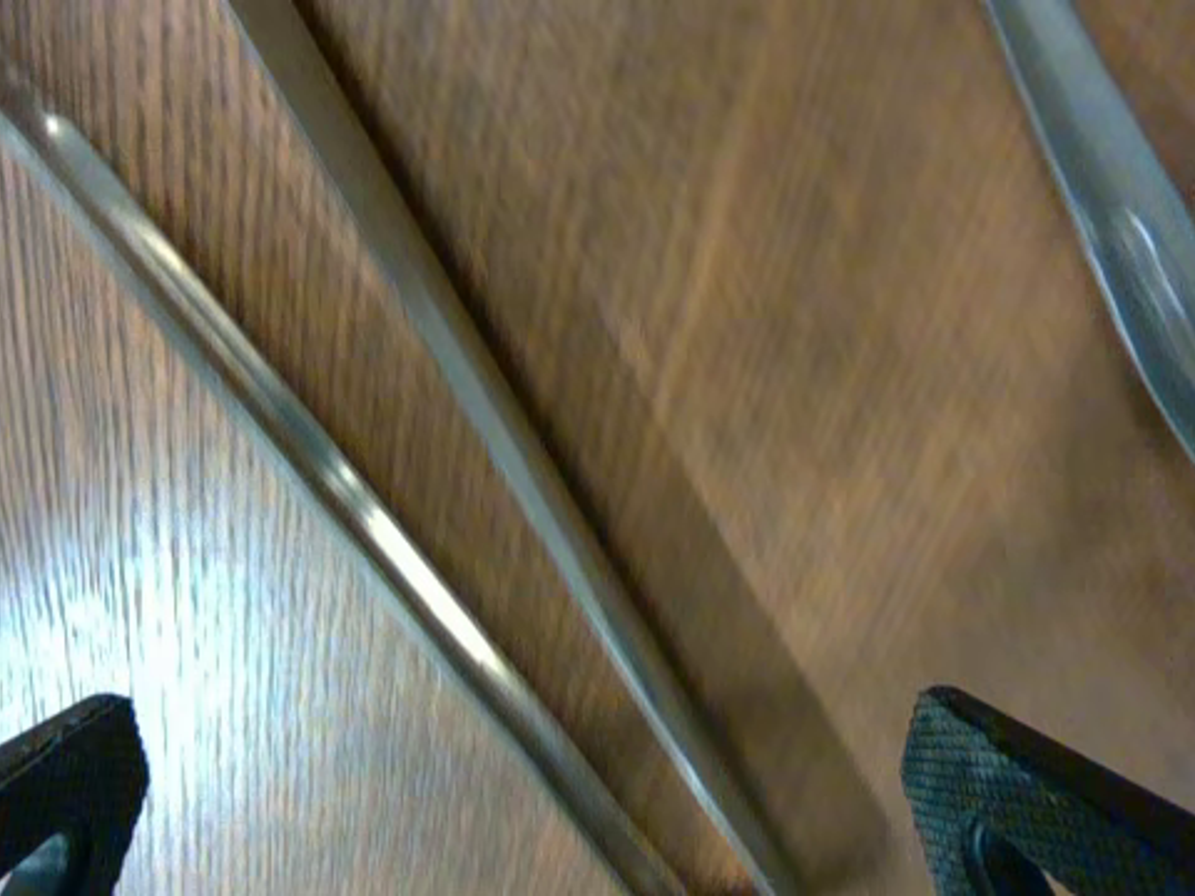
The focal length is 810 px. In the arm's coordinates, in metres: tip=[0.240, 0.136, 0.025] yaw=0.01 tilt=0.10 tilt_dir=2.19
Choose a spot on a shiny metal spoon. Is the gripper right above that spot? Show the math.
Shiny metal spoon: at (1166, 294)
Where the gripper would land: (538, 585)
Error right in the picture ≈ 0.075 m
Error up in the picture ≈ 0.049 m
Picture right, in the arm's axes = (cos(yaw), sin(yaw)) = (cos(0.01), sin(0.01)) = (1.000, 0.010)
Picture up, in the arm's axes = (-sin(yaw), cos(yaw)) = (-0.010, 1.000)
Move = error right × picture right + error up × picture up = 0.075 × (1.000, 0.010) + 0.049 × (-0.010, 1.000) = (0.075, 0.050) m
Target = tip + move = (0.240, 0.136) + (0.075, 0.050) = (0.315, 0.186) m
Distance to move = √(0.075² + 0.050²) = 0.090 m
Lined up (within 0.02 m)? 0.090 ≥ 0.02, so no
